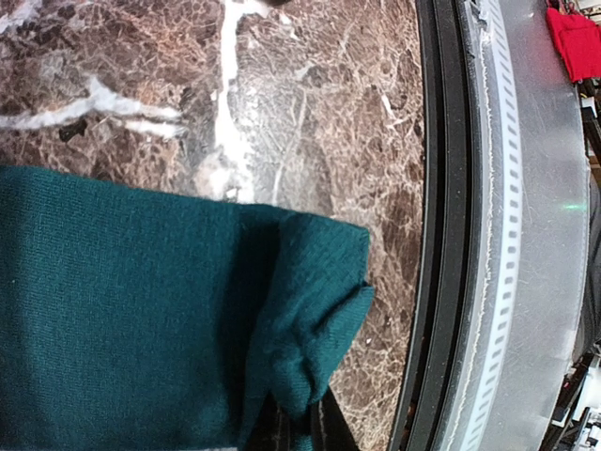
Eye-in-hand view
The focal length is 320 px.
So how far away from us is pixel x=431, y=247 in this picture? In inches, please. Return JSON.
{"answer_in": 5.8}
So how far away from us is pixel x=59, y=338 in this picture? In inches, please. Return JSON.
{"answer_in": 2.6}
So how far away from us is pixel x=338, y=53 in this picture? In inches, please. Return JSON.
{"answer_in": 4.6}
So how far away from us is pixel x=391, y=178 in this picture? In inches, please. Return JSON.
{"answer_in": 5.2}
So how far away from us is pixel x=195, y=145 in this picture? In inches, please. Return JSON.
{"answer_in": 3.6}
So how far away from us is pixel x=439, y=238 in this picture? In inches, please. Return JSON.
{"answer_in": 5.9}
